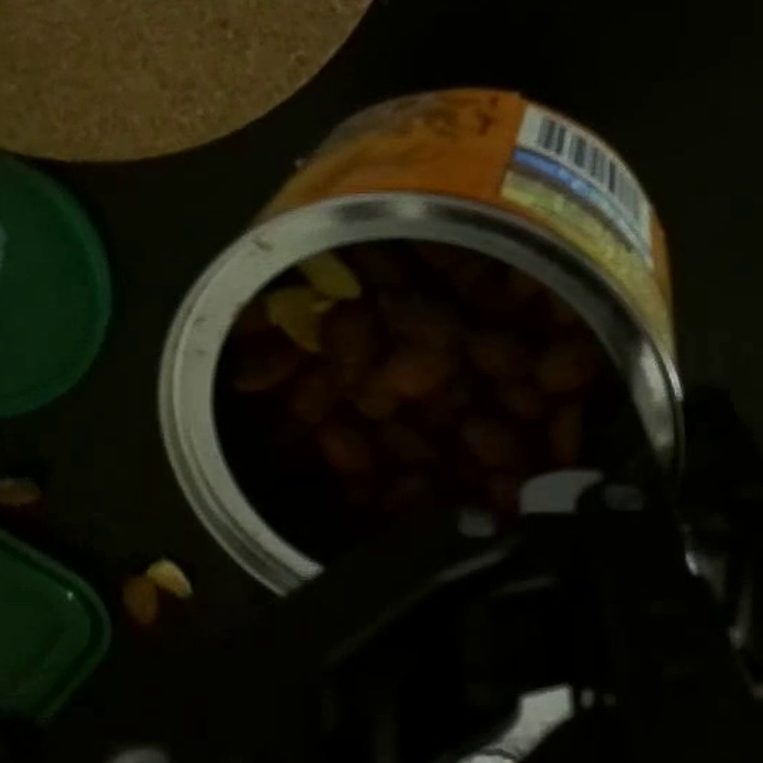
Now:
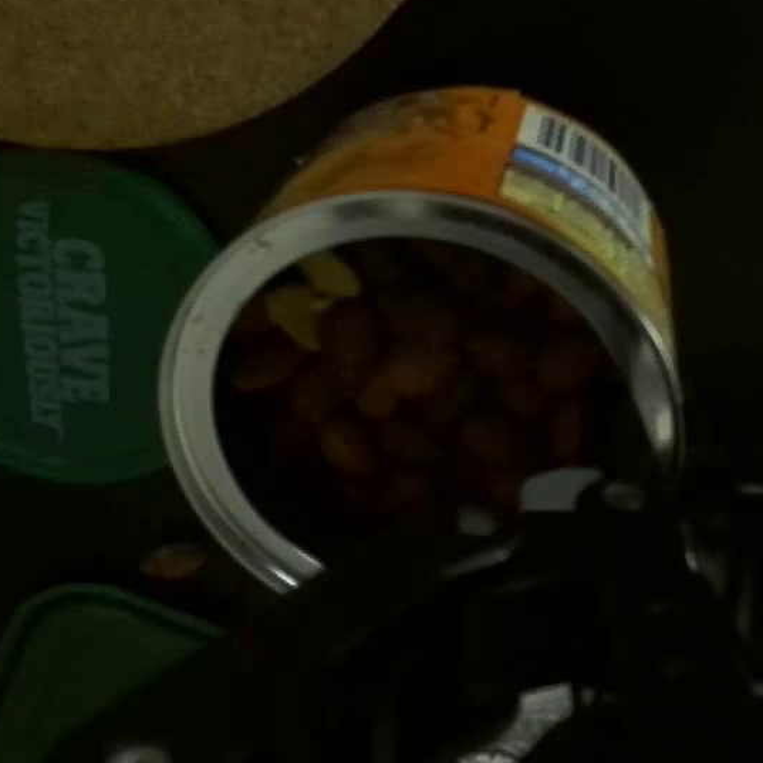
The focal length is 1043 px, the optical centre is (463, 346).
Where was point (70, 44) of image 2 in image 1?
[15, 68]
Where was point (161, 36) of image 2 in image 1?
[91, 80]
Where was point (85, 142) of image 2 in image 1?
[11, 145]
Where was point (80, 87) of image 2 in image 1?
[16, 102]
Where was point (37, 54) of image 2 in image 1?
out of view
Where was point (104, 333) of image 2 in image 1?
out of view
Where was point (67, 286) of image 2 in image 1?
out of view
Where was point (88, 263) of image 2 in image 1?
out of view
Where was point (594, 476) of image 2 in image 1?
on the gripper
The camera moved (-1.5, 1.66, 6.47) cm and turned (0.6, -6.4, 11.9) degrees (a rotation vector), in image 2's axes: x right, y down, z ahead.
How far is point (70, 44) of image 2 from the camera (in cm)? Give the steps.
Match in image 1: (15, 68)
Lens distortion: small
With the camera's turn undone = (15, 68) rotated by (-0.6, 6.4, -11.9) degrees = (104, 173)
Shift in y = 173 - 44 = 129 px
Pixels from centre = 173 - 346 = -173 px
Depth = (focal length * move down - pixels from centre * move ahead) / shift = (1043 * 1.66 - (-173) * 6.47) / 129 = (1731.38 - (-1119.31)) / 129 = 2850.69 / 129 = 22.1 cm
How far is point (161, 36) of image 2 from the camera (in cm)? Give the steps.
Match in image 1: (91, 80)
Lens distortion: small
With the camera's turn undone = (91, 80) rotated by (-0.6, 6.4, -11.9) degrees = (174, 168)
Shift in y = 168 - 36 = 132 px
Pixels from centre = 168 - 346 = -178 px
Depth = (focal length * move down - pixels from centre * move ahead) / shift = (1043 * 1.66 - (-178) * 6.47) / 132 = (1731.38 - (-1151.66)) / 132 = 2883.04 / 132 = 21.8 cm
